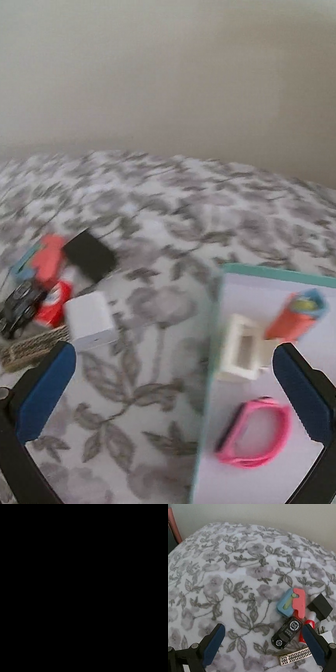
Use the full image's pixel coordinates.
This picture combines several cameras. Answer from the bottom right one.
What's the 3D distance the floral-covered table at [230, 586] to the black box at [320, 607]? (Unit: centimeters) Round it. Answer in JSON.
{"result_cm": 21}
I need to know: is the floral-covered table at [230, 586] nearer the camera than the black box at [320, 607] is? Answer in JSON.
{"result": false}
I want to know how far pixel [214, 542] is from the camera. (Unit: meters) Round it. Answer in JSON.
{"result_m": 0.39}
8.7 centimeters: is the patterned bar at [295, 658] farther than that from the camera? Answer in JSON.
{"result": true}
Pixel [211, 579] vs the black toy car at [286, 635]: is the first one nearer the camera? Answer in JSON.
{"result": false}
